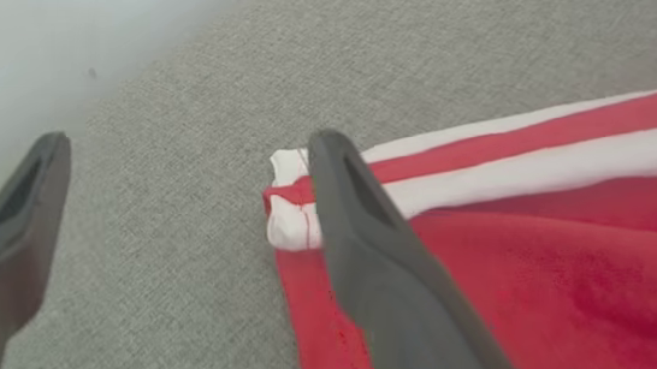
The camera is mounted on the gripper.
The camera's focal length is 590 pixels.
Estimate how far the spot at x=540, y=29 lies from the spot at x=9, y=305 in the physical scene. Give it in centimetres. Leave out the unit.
27
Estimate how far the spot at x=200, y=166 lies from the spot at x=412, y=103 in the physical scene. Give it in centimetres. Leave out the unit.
9
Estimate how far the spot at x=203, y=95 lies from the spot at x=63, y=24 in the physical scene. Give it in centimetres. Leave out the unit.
17
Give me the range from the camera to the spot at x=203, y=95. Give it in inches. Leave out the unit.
11
